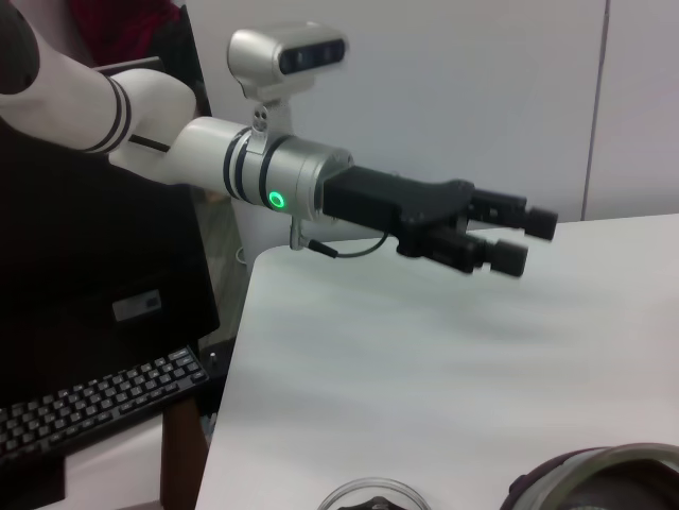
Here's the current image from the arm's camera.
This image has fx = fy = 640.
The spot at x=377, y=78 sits 66 centimetres from the camera.
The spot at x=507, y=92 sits 66 centimetres from the camera.
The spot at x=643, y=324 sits 57 centimetres from the camera.
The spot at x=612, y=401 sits 50 centimetres from the camera.
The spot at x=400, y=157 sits 71 centimetres from the camera.
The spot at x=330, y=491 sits 46 centimetres from the camera.
